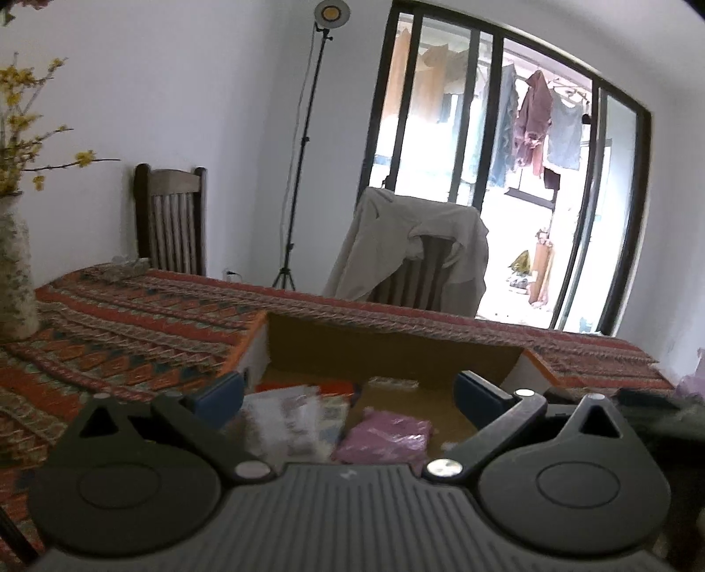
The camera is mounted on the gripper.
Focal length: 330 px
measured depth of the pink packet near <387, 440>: 0.24 metres
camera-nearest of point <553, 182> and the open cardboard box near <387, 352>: The open cardboard box near <387, 352>
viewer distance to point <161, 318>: 0.44 metres
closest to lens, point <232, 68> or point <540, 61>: Point <232, 68>
